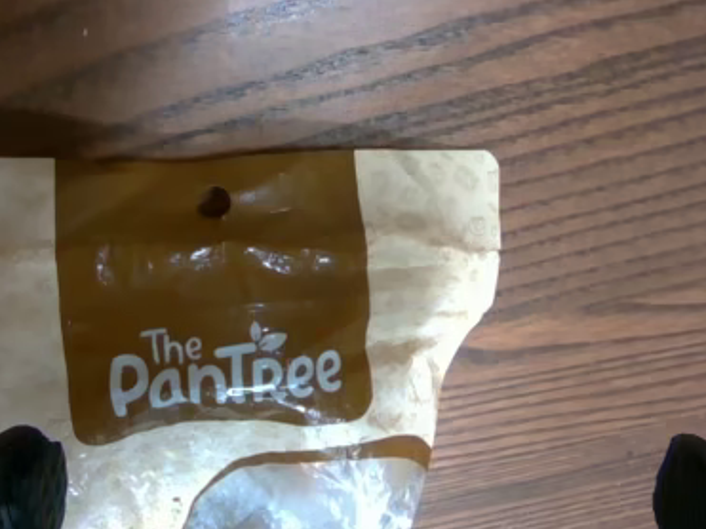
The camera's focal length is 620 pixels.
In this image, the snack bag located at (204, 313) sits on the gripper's left.
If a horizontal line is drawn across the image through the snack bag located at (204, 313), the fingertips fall below it.
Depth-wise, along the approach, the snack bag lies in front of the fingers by 0.046 metres.
